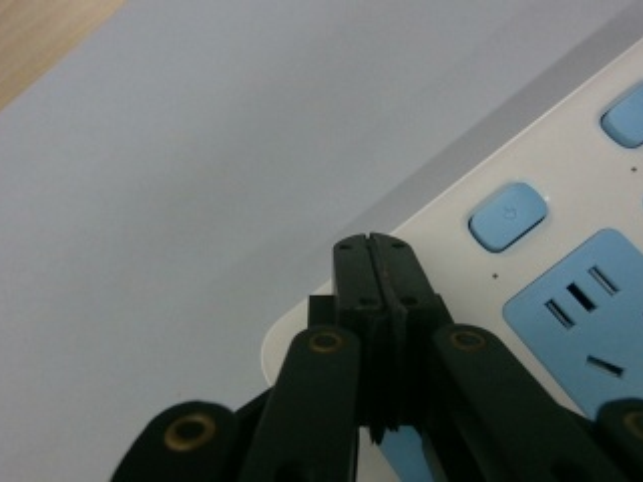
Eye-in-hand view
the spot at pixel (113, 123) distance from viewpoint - 18.2 cm
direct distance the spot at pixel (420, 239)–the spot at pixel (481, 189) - 2.0 cm
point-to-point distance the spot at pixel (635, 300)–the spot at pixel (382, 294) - 6.2 cm
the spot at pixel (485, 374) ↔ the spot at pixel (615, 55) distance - 13.5 cm
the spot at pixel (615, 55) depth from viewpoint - 14.1 cm
